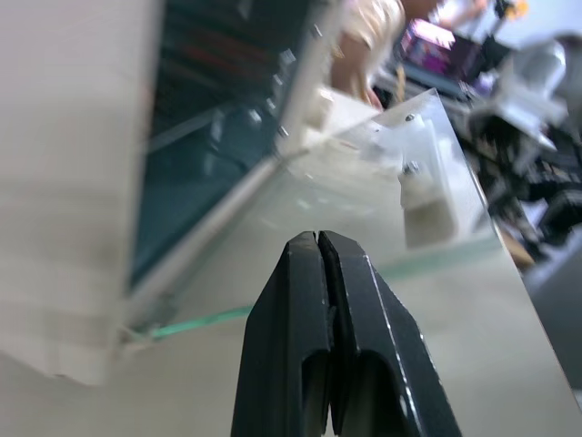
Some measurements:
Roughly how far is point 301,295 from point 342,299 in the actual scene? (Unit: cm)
Around 0.8 centimeters.
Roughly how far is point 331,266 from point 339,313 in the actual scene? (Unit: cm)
Around 1.2 centimeters.
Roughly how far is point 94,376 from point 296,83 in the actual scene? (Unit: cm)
Around 28.0 centimeters.
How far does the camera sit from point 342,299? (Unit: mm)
Around 67 millimeters.
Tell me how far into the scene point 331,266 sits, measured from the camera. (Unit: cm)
Around 7.5 centimeters.
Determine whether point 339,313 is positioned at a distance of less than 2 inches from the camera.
No.
